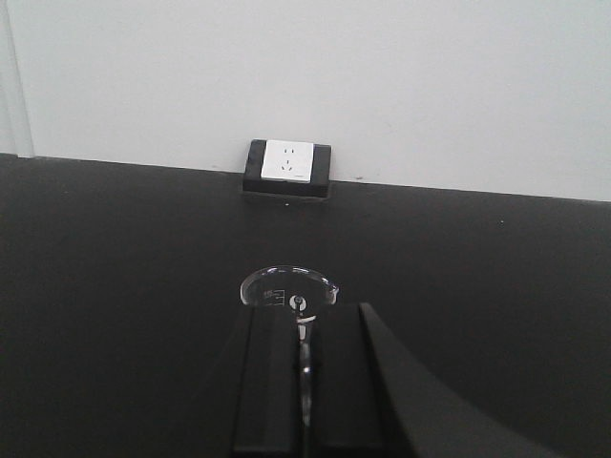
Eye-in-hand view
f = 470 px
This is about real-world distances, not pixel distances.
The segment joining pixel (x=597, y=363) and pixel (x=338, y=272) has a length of twenty-eight centimetres.
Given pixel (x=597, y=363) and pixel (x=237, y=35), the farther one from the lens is pixel (x=237, y=35).
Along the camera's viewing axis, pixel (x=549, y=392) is forty-two centimetres out.
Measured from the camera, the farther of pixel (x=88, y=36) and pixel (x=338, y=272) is pixel (x=88, y=36).
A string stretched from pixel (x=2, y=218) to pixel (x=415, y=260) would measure fifty-seven centimetres.
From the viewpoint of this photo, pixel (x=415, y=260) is sixty-two centimetres away.
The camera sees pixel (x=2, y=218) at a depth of sixty-six centimetres.
